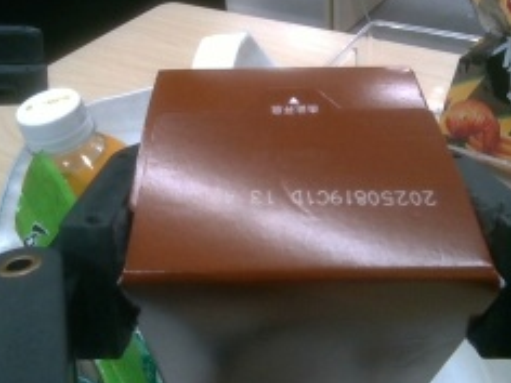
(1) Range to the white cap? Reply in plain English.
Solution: I'd estimate 200 mm.
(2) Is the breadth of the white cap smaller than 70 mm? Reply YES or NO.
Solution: YES
